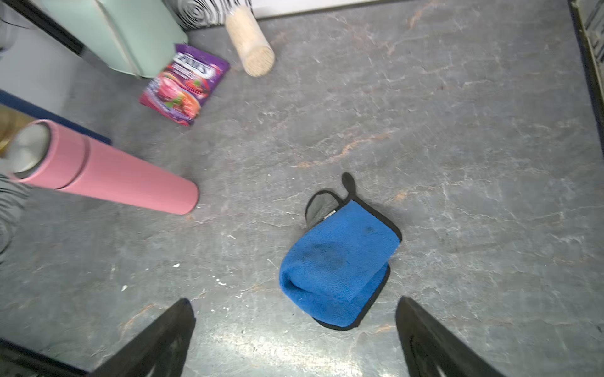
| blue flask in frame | N |
